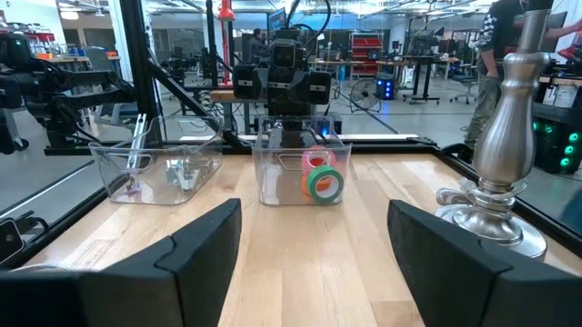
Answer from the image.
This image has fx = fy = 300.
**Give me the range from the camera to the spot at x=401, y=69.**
5.03 metres

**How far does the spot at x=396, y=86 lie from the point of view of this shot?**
4.98 metres

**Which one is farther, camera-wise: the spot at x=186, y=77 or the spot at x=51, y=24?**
The spot at x=51, y=24

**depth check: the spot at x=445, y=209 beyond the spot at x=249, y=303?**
Yes

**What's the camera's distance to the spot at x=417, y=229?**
0.09 metres

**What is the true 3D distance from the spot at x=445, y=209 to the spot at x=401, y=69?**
5.19 metres

